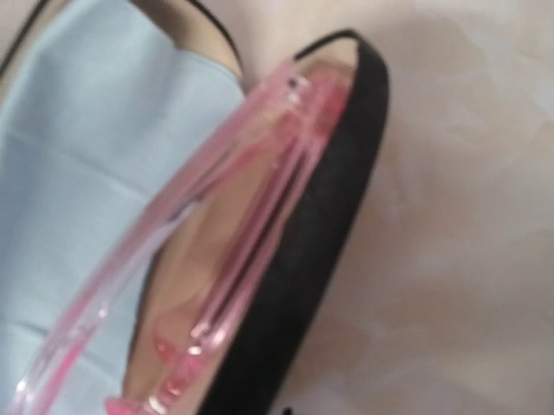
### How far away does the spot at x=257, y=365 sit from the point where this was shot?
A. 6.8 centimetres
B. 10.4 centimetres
A

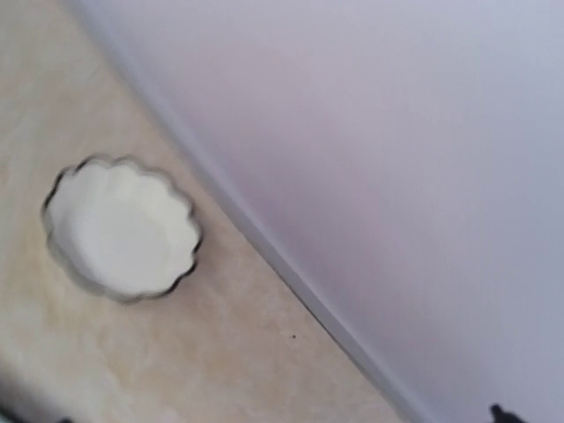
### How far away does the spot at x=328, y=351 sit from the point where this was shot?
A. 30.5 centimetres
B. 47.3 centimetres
B

